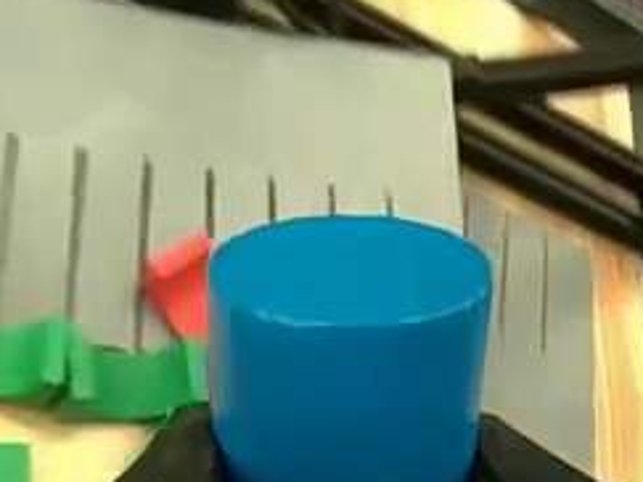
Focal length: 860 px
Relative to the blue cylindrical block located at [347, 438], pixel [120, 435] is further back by 27.8 centimetres.
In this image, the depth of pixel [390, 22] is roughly 56.4 centimetres.
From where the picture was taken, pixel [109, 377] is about 35.8 centimetres away.
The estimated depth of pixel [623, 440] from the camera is 51.7 centimetres.
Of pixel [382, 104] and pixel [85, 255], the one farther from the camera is pixel [382, 104].
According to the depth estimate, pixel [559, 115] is 60.9 centimetres from the camera.
